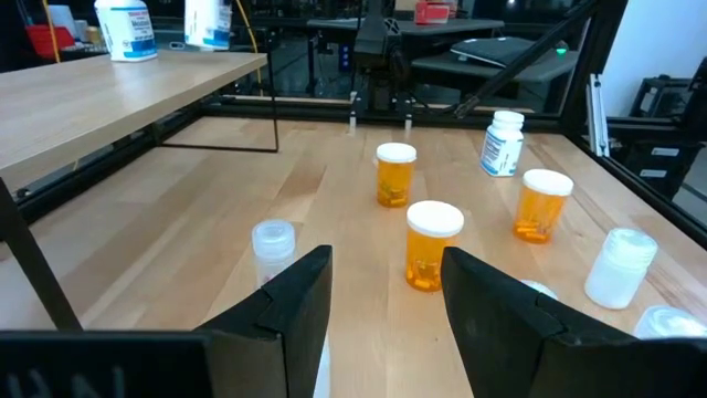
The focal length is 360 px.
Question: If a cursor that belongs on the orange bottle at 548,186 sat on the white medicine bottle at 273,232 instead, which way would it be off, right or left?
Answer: left

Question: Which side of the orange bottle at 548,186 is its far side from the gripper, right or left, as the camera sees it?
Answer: right

